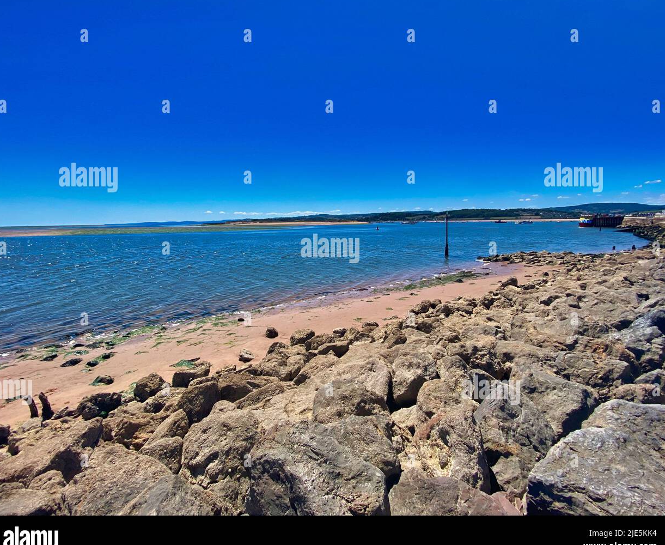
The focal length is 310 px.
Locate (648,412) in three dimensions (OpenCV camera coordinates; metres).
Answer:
(4.20, 1.86, 4.19)

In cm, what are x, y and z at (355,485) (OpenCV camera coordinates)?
(24, 229, 336)

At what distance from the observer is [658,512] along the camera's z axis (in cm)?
303

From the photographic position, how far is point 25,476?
4.27 metres

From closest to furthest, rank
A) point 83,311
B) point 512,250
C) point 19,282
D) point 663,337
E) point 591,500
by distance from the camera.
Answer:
point 591,500 → point 663,337 → point 83,311 → point 19,282 → point 512,250

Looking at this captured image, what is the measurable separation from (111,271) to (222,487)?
36.4m

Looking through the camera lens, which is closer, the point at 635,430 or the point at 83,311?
the point at 635,430

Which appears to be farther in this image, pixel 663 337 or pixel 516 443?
pixel 663 337

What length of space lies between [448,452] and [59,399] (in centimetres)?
1043

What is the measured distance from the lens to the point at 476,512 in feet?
10.0

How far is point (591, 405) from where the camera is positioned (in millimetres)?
4972

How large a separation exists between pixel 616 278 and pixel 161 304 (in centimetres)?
2408

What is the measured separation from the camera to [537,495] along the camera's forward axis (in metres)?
3.34

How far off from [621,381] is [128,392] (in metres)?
11.3

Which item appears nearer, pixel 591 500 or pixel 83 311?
pixel 591 500

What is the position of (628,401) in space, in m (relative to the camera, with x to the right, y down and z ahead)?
(4.57, 1.99, 4.88)

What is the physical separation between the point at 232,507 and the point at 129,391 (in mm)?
6762

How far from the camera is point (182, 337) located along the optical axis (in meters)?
13.9

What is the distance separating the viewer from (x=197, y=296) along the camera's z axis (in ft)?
71.7

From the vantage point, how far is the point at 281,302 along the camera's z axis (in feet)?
67.0

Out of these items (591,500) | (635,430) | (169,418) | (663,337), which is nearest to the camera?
(591,500)

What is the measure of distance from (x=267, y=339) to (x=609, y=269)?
2087 cm

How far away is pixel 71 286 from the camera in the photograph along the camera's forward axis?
25.0 m
